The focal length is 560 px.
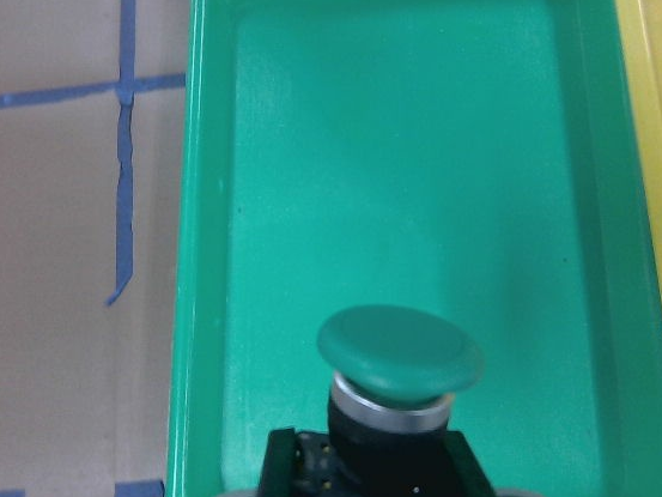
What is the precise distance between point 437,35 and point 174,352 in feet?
0.79

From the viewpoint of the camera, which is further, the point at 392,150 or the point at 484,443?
the point at 392,150

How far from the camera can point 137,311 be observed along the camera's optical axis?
0.32 metres

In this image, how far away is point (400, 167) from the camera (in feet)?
1.07

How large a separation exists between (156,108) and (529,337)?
257 mm

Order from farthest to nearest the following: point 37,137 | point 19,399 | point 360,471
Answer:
point 37,137 > point 19,399 > point 360,471

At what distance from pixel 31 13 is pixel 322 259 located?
9.99 inches

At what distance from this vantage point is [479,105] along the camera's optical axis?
33.1 cm

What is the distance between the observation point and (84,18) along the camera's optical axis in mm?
361

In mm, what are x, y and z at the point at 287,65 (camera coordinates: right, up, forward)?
(-26, 112, 343)

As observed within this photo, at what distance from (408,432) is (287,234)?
0.660 ft

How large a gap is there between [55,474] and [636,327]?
0.32 metres

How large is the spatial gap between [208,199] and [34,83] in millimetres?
149

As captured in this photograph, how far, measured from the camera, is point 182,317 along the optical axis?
11.43 inches

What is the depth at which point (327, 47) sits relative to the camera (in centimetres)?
34.4

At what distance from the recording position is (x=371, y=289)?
1.017 ft

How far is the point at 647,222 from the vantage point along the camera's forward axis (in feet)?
0.94

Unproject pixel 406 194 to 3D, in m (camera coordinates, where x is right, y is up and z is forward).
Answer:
(0.043, 0.031, 0.321)

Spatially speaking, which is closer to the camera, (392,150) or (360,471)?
(360,471)

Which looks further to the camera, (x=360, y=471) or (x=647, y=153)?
(x=647, y=153)

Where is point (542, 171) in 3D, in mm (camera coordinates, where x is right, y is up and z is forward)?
(121, 44, 320)

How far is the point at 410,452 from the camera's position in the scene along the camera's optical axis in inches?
5.17

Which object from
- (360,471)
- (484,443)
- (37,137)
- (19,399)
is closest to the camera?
(360,471)
